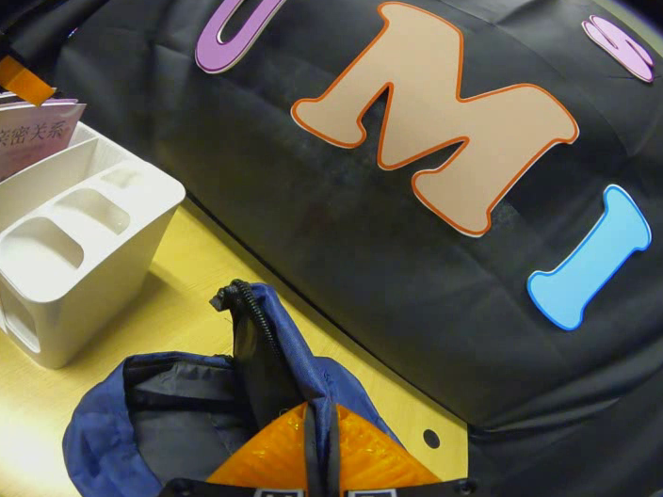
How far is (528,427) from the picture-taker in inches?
19.01

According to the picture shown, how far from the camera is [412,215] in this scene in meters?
0.454

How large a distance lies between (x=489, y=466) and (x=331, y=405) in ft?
2.631

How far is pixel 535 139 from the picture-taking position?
338 millimetres

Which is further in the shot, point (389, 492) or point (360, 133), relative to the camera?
point (360, 133)

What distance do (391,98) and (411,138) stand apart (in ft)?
0.246

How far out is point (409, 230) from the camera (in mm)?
465

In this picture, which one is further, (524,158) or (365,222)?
(365,222)

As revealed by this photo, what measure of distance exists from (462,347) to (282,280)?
41.3 centimetres

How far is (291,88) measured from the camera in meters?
0.421

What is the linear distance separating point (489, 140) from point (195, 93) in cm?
51.9

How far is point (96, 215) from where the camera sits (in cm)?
25.8

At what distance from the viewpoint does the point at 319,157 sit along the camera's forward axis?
1.525ft

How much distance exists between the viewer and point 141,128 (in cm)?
53.3

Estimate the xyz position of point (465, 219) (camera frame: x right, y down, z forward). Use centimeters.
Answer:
(20.5, -5.3, 42.7)

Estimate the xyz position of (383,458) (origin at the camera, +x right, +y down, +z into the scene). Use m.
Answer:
(0.019, 0.081, 0.078)

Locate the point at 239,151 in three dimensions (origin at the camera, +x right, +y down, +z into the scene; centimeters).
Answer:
(-16.5, -20.5, 50.7)

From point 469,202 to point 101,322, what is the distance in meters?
0.548

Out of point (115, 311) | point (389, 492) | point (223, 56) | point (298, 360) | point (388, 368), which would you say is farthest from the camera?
point (388, 368)

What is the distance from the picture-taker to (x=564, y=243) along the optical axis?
383mm

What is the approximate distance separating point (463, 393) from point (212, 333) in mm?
554

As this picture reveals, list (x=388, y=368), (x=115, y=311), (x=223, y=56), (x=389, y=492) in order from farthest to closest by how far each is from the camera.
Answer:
(x=388, y=368), (x=223, y=56), (x=115, y=311), (x=389, y=492)
